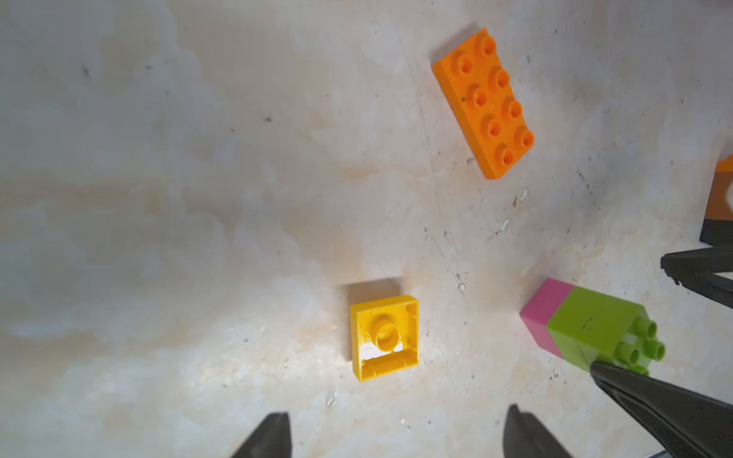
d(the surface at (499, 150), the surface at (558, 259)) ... 3 inches
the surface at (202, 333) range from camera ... 6 inches
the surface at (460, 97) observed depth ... 7 inches
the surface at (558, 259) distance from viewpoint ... 9 inches
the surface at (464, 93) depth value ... 7 inches
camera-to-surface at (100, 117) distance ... 5 inches
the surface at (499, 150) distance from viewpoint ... 7 inches
